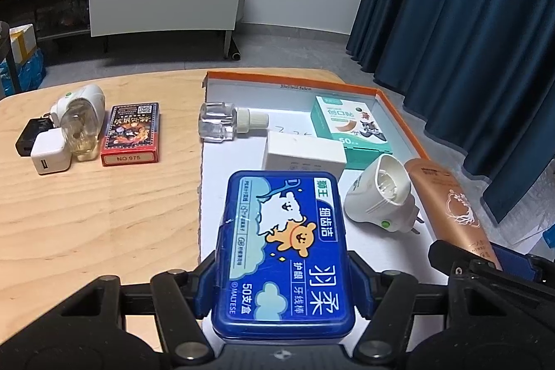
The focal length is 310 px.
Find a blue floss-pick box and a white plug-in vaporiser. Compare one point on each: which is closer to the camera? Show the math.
Blue floss-pick box: at (284, 254), depth ≈ 13.2 cm
White plug-in vaporiser: at (378, 196), depth ≈ 23.6 cm
Compare the depths: 13.2 < 23.6
Closer: blue floss-pick box
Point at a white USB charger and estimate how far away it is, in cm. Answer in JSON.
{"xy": [49, 154], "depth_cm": 23.9}
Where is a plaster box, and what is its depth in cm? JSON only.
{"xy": [349, 129], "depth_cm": 33.5}
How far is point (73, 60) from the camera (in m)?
1.136
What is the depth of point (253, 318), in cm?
11.2
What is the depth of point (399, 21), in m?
1.252
